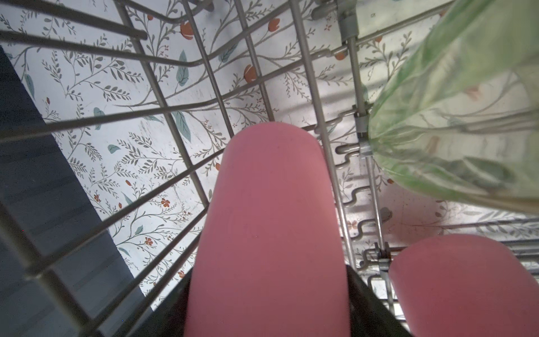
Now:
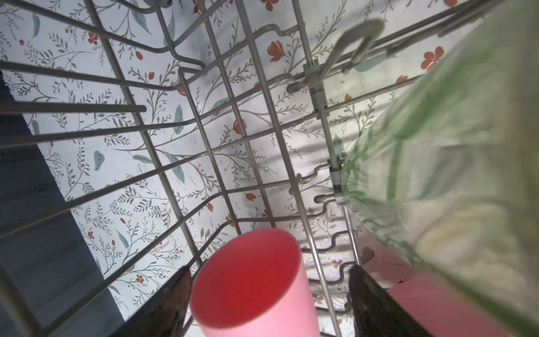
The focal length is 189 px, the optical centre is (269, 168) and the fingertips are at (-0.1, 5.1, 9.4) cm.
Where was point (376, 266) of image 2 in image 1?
[392, 227]
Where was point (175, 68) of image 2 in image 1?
[176, 5]
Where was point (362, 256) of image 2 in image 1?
[380, 216]
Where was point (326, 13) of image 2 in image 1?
out of view
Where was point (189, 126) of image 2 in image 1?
[195, 74]
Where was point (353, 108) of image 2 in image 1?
[383, 48]
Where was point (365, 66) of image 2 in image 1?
out of view
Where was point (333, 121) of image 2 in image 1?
[358, 65]
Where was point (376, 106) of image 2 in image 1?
[411, 45]
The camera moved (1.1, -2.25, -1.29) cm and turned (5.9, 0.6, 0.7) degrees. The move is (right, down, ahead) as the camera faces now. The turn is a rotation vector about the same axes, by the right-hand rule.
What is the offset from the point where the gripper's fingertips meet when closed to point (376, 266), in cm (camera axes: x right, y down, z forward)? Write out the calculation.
In image 1: (392, 227)
Lens distortion: small
Without the rotation = (392, 227) rotated by (-5.9, -0.6, -0.7) degrees = (395, 247)
Disparity in x = 395 - 376 = 19 px
Pixels from centre = 395 - 269 = 126 px
Depth = (focal length * move right - pixels from centre * move ahead) / disparity = (189 * 1.1 - 126 * (-1.29)) / 19 = (207.9 - (-162.54)) / 19 = 370.44 / 19 = 19.5 cm
Right of the camera ~ 11.0 cm
Down from the camera ~ 9.4 cm
From the fingertips = (right, down, depth) - fingertips = (11.0, 9.4, 19.5) - (-0.1, 5.1, 9.4) = (11.1, 4.3, 10.1) cm
Would the fingertips close on that exact spot? no
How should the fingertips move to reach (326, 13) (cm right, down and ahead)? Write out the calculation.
In image 1: out of view, so can't triangulate
Depth ~ 15.7 cm
Right of the camera ~ 4.7 cm
Down from the camera ~ -12.0 cm
From the fingertips = (right, down, depth) - fingertips = (4.7, -12.0, 15.7) - (-0.1, 5.1, 9.4) = (4.8, -17.1, 6.3) cm
Would the fingertips close on that exact spot? no
